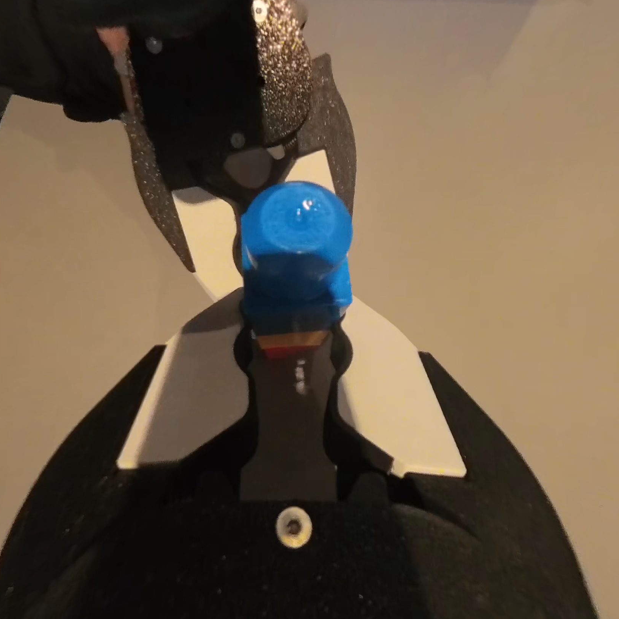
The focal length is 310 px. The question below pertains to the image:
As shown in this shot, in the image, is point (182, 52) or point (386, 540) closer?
point (386, 540)

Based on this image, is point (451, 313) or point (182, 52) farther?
point (451, 313)

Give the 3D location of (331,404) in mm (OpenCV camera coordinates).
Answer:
(5, 24, 78)

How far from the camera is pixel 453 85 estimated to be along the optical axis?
0.895ft

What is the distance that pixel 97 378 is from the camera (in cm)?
17.9

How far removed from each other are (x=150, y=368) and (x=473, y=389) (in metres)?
0.194

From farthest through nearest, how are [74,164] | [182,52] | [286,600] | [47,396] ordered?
[74,164], [47,396], [182,52], [286,600]

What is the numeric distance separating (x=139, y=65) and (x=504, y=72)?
0.309 metres

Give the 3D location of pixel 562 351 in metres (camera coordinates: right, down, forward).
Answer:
(0.168, 0.029, 0.214)

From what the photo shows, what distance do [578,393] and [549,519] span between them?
0.200m

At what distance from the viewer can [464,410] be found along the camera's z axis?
0.075 m

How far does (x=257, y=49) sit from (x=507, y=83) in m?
0.266

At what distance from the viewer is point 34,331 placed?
0.183 metres

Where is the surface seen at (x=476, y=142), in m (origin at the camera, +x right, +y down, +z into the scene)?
(0.133, -0.135, 0.258)

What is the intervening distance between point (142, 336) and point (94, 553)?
0.546 ft

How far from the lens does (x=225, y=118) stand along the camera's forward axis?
12.6 centimetres

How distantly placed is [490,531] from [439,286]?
18.5 centimetres

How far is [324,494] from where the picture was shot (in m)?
0.176

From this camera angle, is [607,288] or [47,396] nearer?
[47,396]

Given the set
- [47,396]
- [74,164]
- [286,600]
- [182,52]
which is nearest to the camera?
[286,600]

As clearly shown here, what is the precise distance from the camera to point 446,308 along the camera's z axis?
215mm

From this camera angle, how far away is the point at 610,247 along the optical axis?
0.241 meters

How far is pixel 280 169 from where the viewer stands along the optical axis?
151mm
